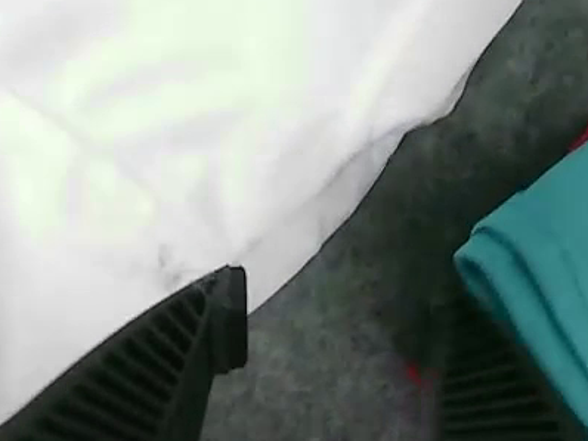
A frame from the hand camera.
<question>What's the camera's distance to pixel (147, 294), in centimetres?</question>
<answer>21.8 centimetres</answer>
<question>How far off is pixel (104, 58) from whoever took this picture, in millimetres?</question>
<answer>206 millimetres</answer>
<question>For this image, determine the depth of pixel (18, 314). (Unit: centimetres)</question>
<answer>21.0 centimetres</answer>
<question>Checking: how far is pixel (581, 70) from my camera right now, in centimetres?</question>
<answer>24.3 centimetres</answer>
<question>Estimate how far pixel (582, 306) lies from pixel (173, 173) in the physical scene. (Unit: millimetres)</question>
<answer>129 millimetres</answer>
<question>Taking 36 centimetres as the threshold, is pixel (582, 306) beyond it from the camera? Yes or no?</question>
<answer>no</answer>
